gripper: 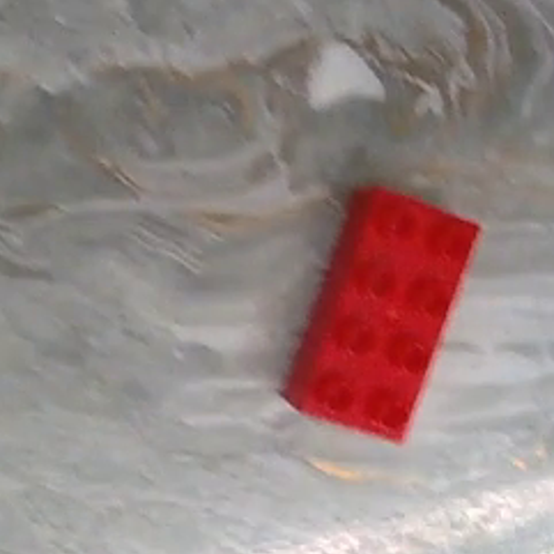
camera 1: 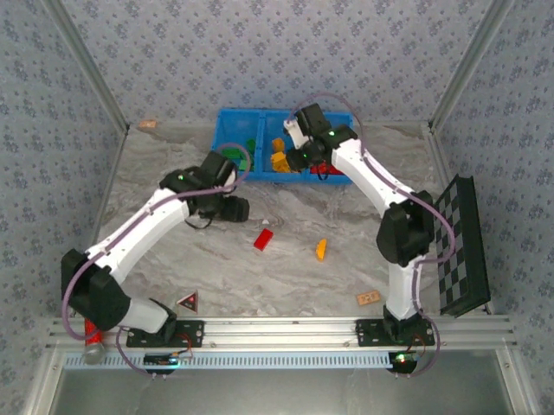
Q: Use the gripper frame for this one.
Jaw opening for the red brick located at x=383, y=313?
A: 3.5 cm
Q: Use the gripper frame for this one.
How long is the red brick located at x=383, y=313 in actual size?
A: 6.4 cm
